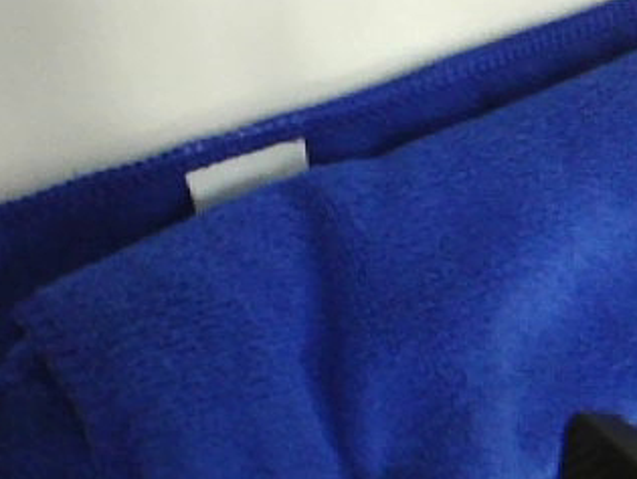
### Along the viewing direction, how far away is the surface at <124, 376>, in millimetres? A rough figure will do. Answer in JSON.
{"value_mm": 155}

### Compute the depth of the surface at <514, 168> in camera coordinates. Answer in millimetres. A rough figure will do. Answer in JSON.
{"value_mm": 190}

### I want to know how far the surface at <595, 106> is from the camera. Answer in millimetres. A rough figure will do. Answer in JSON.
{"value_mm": 200}

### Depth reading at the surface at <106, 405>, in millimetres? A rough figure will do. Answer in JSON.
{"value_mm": 154}

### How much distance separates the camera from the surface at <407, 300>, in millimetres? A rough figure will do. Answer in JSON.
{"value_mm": 175}

